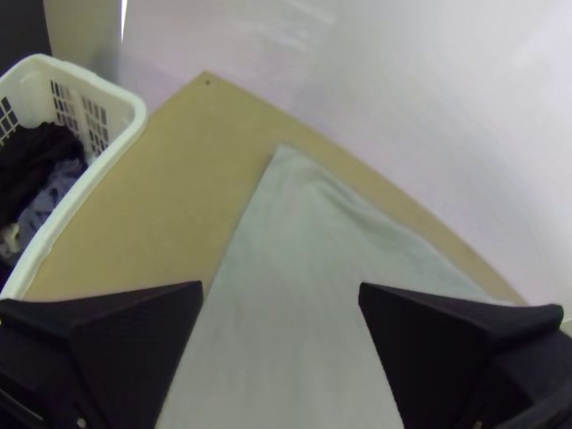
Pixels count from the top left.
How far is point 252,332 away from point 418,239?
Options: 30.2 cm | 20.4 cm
30.2 cm

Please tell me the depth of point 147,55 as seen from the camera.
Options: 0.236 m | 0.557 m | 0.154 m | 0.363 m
0.557 m

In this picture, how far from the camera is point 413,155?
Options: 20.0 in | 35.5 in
20.0 in

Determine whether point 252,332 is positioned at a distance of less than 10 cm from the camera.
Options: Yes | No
No

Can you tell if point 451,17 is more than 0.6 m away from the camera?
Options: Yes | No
No

